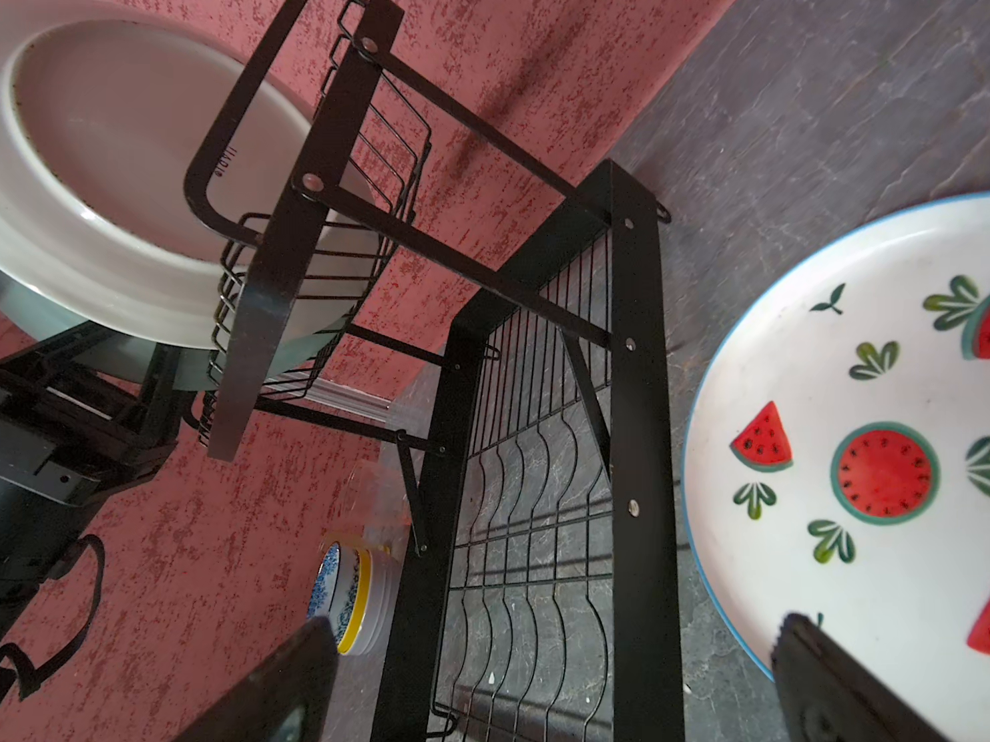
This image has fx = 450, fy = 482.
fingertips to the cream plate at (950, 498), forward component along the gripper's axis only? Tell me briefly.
Still 7.2 cm.
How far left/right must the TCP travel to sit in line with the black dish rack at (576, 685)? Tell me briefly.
2.2 cm to the right, approximately.
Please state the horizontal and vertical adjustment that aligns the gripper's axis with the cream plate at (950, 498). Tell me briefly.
It's 15.5 cm to the right and 2.5 cm down.
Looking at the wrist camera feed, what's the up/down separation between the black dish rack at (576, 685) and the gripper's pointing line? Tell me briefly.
Estimate: 21.9 cm down.
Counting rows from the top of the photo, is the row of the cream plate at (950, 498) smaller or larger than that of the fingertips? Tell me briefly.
The row number is smaller for the cream plate at (950, 498).
